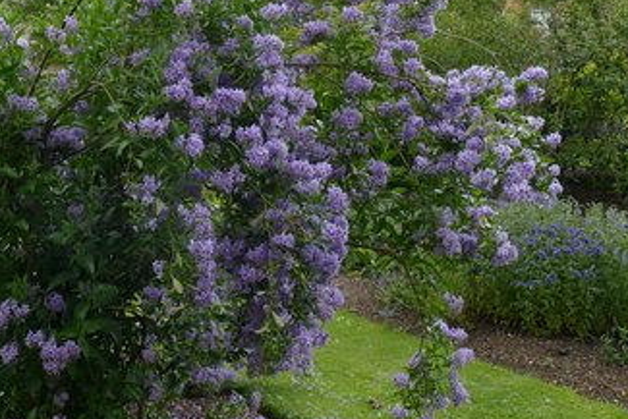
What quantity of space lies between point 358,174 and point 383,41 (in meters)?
0.49

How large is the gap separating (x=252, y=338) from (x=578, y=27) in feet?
32.7

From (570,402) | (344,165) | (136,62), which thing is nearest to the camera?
(136,62)

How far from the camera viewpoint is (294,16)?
3.57 m

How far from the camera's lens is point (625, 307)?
6.76 metres

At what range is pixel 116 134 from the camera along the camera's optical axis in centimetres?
271

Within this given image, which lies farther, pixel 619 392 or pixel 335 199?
pixel 619 392

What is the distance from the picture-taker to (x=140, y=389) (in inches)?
135

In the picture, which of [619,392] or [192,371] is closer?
[192,371]

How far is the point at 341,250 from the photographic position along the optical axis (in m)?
3.11

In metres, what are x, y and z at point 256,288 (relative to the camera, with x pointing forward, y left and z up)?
(3.19, 0.20, -0.26)

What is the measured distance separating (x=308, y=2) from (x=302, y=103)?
764mm

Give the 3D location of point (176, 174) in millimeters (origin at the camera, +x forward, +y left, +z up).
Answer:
(2687, 391, 99)

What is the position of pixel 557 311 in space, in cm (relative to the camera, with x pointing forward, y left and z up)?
(695, -168, -70)

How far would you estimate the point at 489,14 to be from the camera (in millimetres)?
12850

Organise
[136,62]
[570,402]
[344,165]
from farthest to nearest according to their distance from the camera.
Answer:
[570,402] → [344,165] → [136,62]

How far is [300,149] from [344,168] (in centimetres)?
23

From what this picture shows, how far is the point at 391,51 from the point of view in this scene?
135 inches

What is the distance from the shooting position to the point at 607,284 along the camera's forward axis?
6.80 m

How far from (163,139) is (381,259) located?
4.19 feet

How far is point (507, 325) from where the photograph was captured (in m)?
7.21

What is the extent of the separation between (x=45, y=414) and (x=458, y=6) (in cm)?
1050

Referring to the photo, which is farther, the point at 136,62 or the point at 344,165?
the point at 344,165
